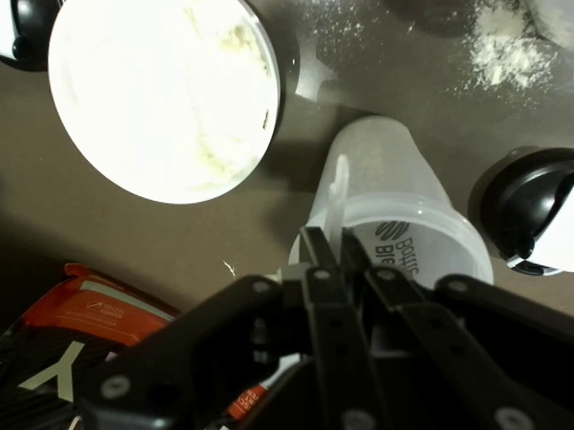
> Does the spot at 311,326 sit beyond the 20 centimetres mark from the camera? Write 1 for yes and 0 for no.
0
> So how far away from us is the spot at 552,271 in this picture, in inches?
14.2 inches
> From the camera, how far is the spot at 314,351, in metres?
0.089 metres
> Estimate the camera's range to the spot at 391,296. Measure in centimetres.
11.8 centimetres
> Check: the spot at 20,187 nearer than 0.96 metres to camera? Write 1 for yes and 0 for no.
1
